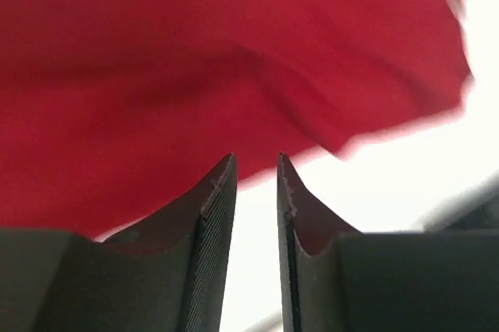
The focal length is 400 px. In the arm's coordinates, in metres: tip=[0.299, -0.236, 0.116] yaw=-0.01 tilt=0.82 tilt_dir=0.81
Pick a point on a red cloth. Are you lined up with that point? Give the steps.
Red cloth: at (151, 21)
Where the gripper would land, going straight down: (160, 100)
Error right in the image ≈ -0.003 m
Error up in the image ≈ 0.043 m
Image right, in the arm's axes = (cos(yaw), sin(yaw)) = (cos(-0.01), sin(-0.01)) = (1.000, -0.010)
Image up, in the arm's axes = (-sin(yaw), cos(yaw)) = (0.010, 1.000)
Move = error right × image right + error up × image up = -0.003 × (1.000, -0.010) + 0.043 × (0.010, 1.000) = (-0.003, 0.043) m
Target = tip + move = (0.299, -0.236) + (-0.003, 0.043) = (0.296, -0.193) m
Length of the move = √((-0.003)² + 0.043²) = 0.043 m
Lined up (within 0.02 m)? 0.043 ≥ 0.02, so no
